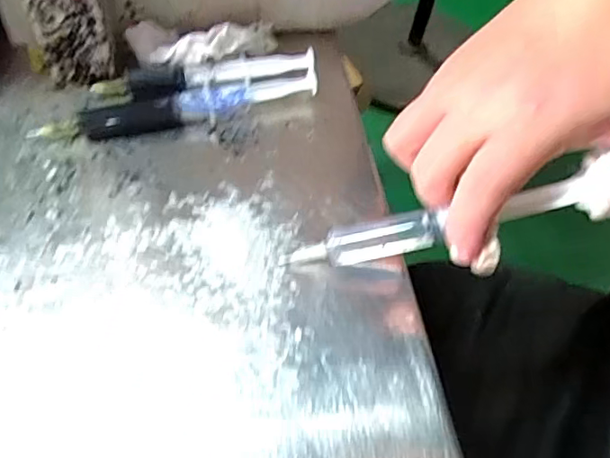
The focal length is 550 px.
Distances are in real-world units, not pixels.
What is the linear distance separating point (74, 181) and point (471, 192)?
8.52 inches

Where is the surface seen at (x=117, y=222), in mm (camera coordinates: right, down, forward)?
(-103, -3, 295)

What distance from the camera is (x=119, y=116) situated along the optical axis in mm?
324

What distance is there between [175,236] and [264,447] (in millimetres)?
117

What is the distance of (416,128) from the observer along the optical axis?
0.893 ft

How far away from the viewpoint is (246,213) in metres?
0.306

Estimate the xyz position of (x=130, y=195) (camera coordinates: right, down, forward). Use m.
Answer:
(-0.099, -0.019, 0.304)

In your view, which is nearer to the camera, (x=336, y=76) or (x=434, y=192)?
(x=434, y=192)

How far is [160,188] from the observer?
308 millimetres

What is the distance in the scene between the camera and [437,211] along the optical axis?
0.886ft

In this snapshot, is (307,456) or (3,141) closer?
(307,456)

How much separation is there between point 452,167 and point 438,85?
1.72 inches

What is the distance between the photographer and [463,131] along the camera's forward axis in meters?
0.251

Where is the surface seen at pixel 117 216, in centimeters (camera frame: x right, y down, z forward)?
(-10.4, -0.7, 29.7)

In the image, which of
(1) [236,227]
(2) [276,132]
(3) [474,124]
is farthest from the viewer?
(2) [276,132]

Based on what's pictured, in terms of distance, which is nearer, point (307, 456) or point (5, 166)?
point (307, 456)

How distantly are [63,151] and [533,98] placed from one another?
25.6cm

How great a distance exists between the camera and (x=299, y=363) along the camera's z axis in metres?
0.269

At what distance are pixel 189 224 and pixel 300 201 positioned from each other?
0.211 feet

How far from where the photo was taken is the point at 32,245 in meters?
0.285

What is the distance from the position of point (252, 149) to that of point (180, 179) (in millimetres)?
48

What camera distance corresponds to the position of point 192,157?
0.326m

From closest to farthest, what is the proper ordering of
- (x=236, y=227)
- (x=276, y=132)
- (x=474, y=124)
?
(x=474, y=124) < (x=236, y=227) < (x=276, y=132)
